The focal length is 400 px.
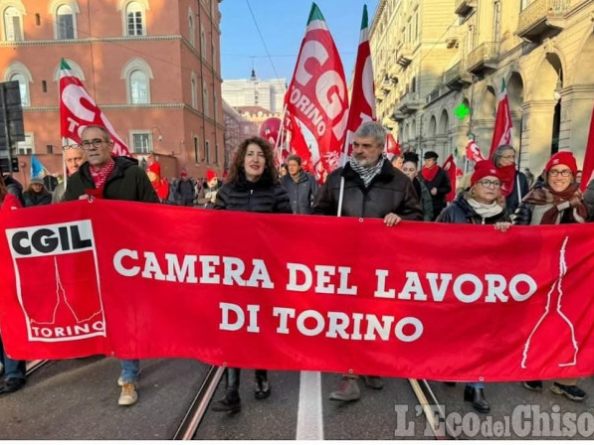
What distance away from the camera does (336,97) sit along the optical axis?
5.05 metres

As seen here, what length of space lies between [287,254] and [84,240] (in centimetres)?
162

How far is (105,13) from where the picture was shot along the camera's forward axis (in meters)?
32.2

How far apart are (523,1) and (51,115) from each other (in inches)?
1360

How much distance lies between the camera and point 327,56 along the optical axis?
16.3 feet

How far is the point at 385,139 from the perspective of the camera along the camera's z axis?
3.10 meters

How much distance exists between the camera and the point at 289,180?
6917 millimetres

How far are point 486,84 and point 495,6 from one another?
4.54 meters

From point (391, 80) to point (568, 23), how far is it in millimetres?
40330

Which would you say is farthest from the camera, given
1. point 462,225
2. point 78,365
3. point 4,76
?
point 4,76

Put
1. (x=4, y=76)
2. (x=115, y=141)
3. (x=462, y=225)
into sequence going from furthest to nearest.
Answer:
(x=4, y=76)
(x=115, y=141)
(x=462, y=225)

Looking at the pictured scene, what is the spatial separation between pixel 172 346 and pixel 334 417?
1.38m

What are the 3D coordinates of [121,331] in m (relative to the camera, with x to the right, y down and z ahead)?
(-1.39, 0.87, 3.20)

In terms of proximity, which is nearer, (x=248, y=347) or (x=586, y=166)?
(x=248, y=347)

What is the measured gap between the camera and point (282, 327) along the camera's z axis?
3.04 metres

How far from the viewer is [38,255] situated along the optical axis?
3229mm

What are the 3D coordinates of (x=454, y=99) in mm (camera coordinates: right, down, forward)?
(12084, -9433, 30046)

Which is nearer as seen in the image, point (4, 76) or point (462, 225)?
point (462, 225)

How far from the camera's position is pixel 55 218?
10.4 feet

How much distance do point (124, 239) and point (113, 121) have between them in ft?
111

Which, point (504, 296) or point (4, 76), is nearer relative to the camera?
point (504, 296)

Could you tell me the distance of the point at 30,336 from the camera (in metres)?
3.30

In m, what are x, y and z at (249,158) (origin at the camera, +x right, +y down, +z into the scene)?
(-0.39, -0.52, 3.23)
